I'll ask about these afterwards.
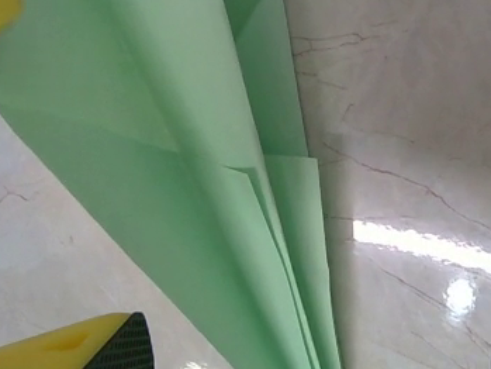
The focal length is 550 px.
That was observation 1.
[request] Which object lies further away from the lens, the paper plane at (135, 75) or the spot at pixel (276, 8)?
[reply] paper plane at (135, 75)
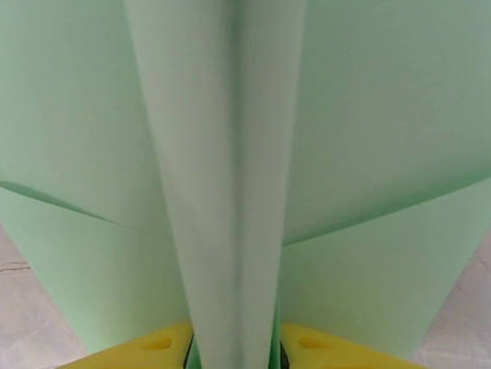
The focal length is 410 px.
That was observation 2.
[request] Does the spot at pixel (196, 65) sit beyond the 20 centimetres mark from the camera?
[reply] No
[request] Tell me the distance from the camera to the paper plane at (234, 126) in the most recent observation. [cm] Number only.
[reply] 8.1
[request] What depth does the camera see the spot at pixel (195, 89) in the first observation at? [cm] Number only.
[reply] 14.2
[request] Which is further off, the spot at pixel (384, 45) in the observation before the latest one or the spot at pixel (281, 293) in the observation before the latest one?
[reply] spot at pixel (281, 293) in the observation before the latest one
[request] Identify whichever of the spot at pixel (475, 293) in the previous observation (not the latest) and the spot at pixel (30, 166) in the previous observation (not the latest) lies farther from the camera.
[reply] spot at pixel (30, 166) in the previous observation (not the latest)
